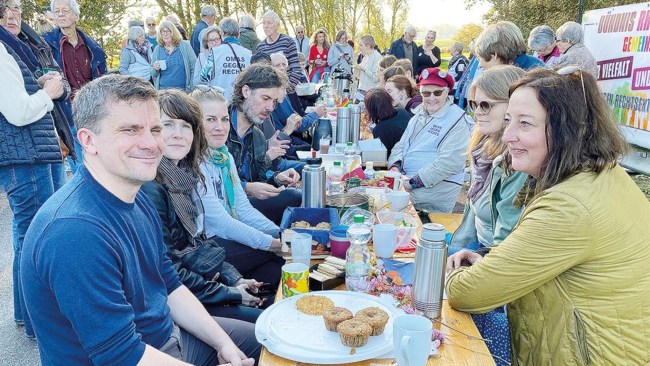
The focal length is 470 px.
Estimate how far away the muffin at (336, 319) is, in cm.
150.8
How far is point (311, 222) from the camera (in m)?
2.41
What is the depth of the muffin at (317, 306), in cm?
166.3
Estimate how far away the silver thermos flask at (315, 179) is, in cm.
265.8
